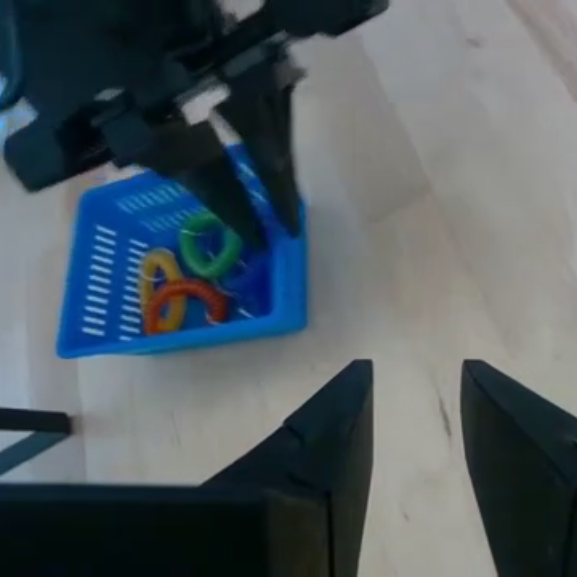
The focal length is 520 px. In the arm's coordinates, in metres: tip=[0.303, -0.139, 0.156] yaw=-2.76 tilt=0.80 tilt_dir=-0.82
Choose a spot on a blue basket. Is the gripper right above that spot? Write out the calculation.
Blue basket: pixel (132, 210)
Spot straight below the gripper: (508, 452)
Gap right in the image ≈ -0.229 m
Gap up in the image ≈ 0.162 m
Image right, in the arm's axes = (cos(yaw), sin(yaw)) = (cos(-2.76), sin(-2.76)) = (-0.928, -0.372)
Image up, in the arm's axes = (-sin(yaw), cos(yaw)) = (0.372, -0.928)
Move = gap right × image right + gap up × image up = -0.229 × (-0.928, -0.372) + 0.162 × (0.372, -0.928) = (0.273, -0.065) m
Target = tip + move = (0.303, -0.139) + (0.273, -0.065) = (0.576, -0.204) m
Distance to move = √(0.273² + (-0.065)²) = 0.281 m
Lined up (within 0.02 m)? 0.281 ≥ 0.02, so no
